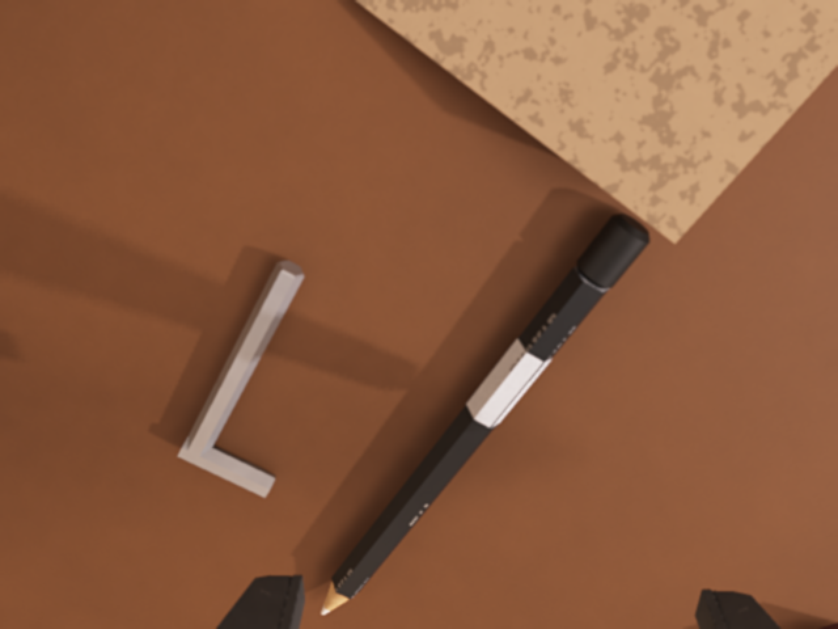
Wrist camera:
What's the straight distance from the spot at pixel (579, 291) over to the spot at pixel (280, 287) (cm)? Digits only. 5.2
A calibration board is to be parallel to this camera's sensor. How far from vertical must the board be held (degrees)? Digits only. 60
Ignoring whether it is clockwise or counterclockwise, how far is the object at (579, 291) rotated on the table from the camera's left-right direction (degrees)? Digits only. 60
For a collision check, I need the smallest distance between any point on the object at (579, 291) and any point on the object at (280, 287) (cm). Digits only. 2.3
